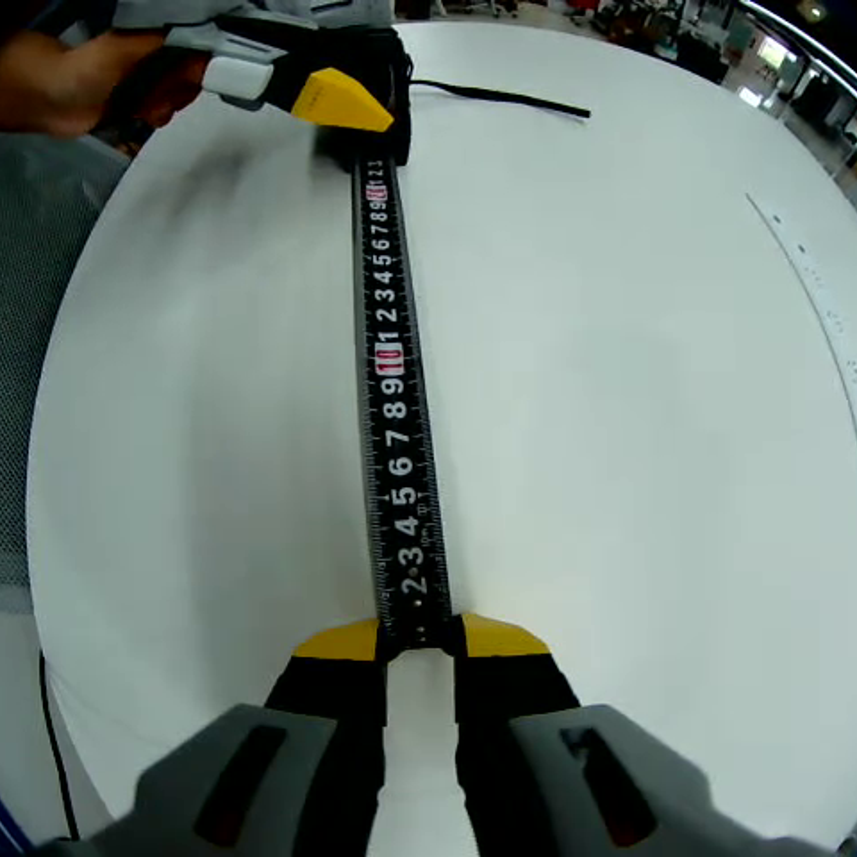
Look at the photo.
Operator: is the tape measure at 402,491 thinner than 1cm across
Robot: no
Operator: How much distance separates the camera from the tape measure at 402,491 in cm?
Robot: 11.6
